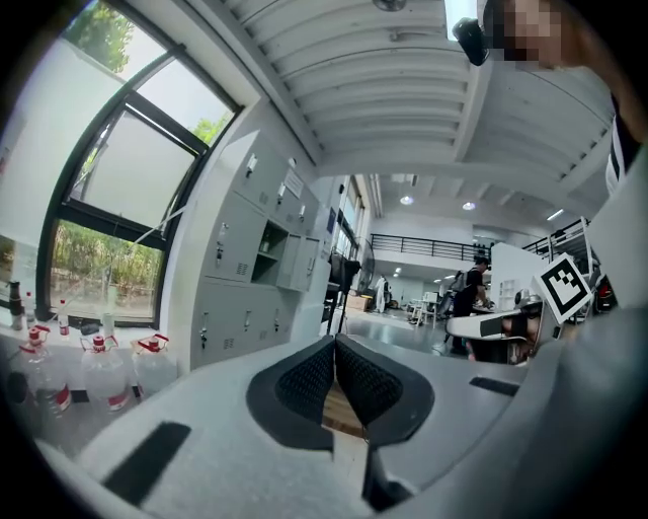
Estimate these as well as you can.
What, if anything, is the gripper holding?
Nothing visible.
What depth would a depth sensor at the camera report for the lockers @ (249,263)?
85 cm
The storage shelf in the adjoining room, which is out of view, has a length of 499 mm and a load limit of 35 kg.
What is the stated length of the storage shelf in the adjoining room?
499 mm.
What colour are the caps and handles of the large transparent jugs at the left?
Red.
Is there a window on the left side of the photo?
Yes, there is.
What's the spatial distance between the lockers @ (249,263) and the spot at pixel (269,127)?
145 cm
